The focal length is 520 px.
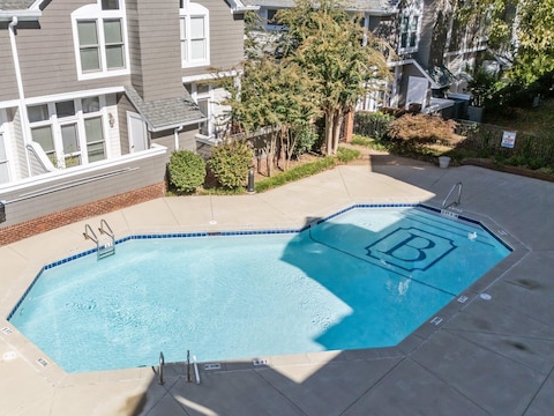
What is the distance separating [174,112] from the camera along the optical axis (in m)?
19.2

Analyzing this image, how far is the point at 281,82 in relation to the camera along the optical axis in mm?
19164

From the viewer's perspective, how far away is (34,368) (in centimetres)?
1012

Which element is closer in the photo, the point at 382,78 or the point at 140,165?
the point at 140,165

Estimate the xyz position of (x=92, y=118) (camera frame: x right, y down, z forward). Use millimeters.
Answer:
(-6858, -3332, 18942)

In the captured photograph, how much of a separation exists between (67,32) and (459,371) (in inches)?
601

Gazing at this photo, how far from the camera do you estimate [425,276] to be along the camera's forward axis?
15.1 meters

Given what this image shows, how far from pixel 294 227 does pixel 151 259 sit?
15.6 ft

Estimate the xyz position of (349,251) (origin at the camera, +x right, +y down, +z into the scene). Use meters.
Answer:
(2.27, 1.37, 16.42)

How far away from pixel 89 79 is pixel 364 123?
14125 millimetres

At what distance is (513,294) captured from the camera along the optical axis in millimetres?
13314

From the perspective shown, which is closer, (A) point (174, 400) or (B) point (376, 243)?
(A) point (174, 400)

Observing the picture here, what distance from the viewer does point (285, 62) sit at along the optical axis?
2071 centimetres

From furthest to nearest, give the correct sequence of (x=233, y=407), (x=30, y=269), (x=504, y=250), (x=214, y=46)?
(x=214, y=46)
(x=504, y=250)
(x=30, y=269)
(x=233, y=407)

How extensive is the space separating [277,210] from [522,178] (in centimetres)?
1088

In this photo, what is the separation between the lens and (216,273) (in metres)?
14.9

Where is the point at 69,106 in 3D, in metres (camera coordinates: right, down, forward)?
(-7.38, -3.60, 18.08)

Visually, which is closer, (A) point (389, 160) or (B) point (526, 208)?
(B) point (526, 208)

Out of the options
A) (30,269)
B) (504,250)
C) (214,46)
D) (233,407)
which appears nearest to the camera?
(233,407)

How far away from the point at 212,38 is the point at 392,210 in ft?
32.4

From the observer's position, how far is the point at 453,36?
111ft

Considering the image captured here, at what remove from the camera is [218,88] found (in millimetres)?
22131

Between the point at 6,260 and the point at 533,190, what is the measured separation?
62.1 ft
